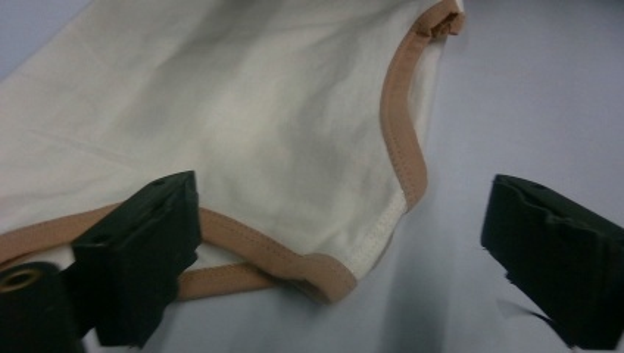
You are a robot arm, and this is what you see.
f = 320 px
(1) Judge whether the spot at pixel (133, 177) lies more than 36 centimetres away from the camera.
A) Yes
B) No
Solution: B
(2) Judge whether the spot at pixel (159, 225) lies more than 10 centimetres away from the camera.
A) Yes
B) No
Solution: B
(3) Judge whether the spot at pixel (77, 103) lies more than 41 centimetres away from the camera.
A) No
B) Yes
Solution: A
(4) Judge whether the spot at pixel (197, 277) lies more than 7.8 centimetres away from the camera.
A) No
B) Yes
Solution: B
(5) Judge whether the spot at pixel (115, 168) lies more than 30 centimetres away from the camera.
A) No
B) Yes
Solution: A
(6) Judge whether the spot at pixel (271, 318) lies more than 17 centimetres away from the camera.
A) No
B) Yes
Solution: A
